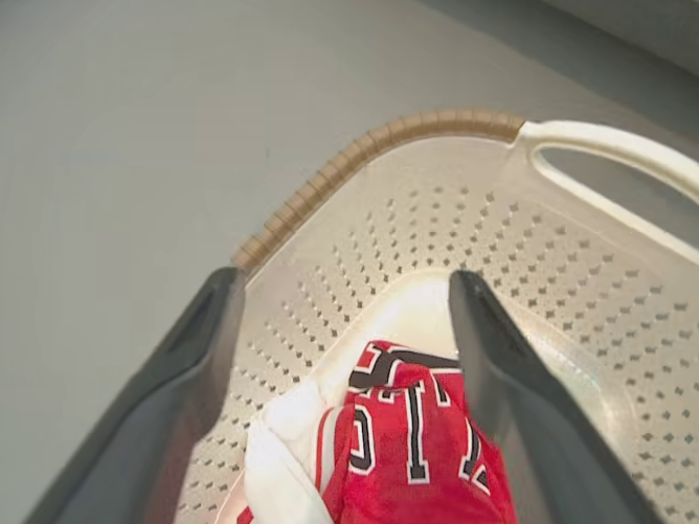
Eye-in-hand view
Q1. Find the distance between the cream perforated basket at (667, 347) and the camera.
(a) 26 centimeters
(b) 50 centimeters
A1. a

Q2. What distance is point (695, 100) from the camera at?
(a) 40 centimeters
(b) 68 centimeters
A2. a

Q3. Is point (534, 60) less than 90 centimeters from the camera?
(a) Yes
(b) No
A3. a

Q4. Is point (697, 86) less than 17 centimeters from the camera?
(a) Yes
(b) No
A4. b

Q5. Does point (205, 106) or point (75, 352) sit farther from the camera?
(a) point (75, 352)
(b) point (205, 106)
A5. b

